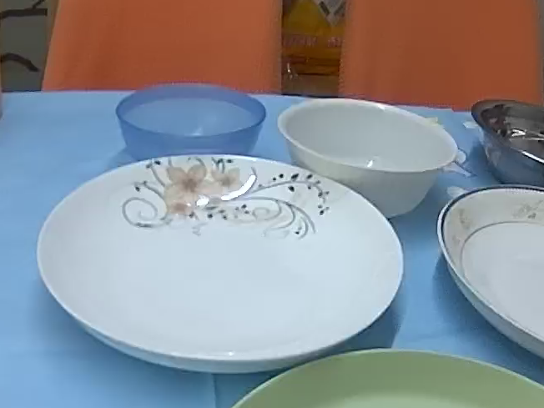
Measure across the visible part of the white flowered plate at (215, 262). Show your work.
Actual size ≈ 17.5 cm
Edges: (38, 264), (402, 264)
Size in pixels = 402 - 38 = 364 px
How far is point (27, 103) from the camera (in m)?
0.500
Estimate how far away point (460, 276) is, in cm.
30.2
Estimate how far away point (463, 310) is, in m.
0.329
